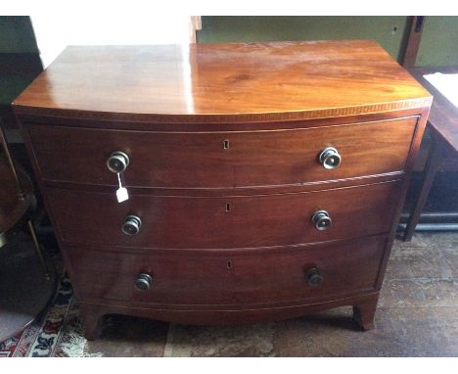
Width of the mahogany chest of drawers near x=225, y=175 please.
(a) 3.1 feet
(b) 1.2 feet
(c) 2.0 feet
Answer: a
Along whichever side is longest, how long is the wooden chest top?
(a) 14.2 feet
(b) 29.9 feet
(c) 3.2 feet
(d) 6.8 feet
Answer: c
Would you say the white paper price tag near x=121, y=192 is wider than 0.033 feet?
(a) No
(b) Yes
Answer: b
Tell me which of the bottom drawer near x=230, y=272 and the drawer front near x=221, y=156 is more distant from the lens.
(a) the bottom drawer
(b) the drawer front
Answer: a
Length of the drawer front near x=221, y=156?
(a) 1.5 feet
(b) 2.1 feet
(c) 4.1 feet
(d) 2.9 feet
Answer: d
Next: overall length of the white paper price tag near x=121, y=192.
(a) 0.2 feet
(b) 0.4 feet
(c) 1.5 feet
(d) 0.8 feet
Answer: a
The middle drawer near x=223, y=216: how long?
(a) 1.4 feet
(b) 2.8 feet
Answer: b
